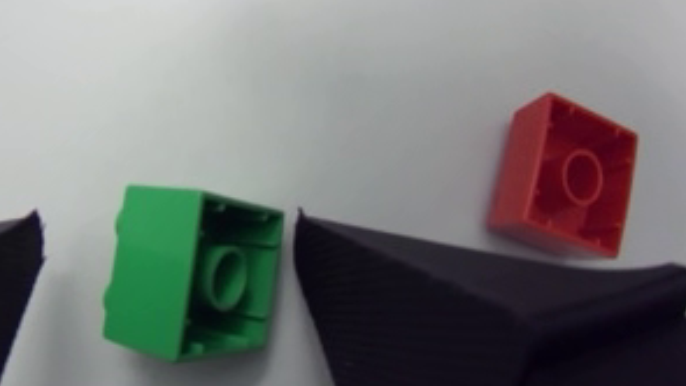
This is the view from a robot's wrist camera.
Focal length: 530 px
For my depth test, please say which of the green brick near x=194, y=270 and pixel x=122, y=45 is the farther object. Pixel x=122, y=45.
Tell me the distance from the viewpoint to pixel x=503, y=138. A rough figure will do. Roughly 14 centimeters.
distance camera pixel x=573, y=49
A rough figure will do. Roughly 15 centimeters.
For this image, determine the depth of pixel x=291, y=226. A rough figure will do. Roughly 13 centimeters.
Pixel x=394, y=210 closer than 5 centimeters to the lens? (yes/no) No.
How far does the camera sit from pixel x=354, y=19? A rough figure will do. Roughly 14 centimeters.
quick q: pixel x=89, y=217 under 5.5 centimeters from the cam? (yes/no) No.
